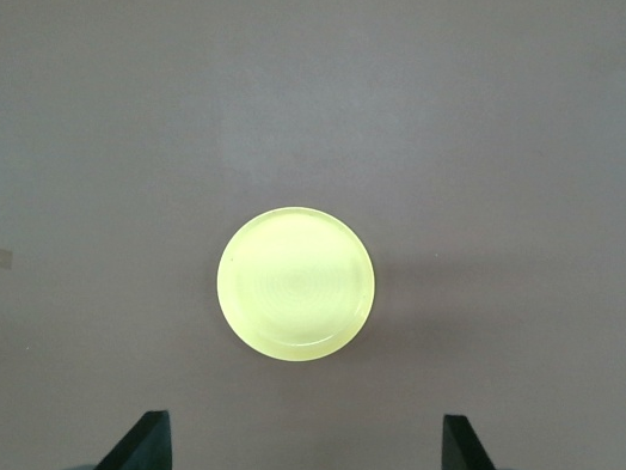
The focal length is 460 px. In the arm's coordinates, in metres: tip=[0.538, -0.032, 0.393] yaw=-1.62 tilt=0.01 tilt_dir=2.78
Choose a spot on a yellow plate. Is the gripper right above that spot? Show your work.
Yellow plate: at (294, 280)
Going straight down, the gripper lands at: (330, 262)
Gap right in the picture ≈ -0.043 m
Gap up in the picture ≈ -0.021 m
Picture right, in the arm's axes = (cos(yaw), sin(yaw)) = (cos(-1.62), sin(-1.62)) = (-0.049, -0.999)
Picture up, in the arm's axes = (-sin(yaw), cos(yaw)) = (0.999, -0.049)
Move = gap right × picture right + gap up × picture up = -0.043 × (-0.049, -0.999) + (-0.021) × (0.999, -0.049) = (-0.019, 0.044) m
Target = tip + move = (0.538, -0.032) + (-0.019, 0.044) = (0.519, 0.012) m
Distance to move = √((-0.019)² + 0.044²) = 0.048 m
Lined up (within 0.02 m)? 0.048 ≥ 0.02, so no
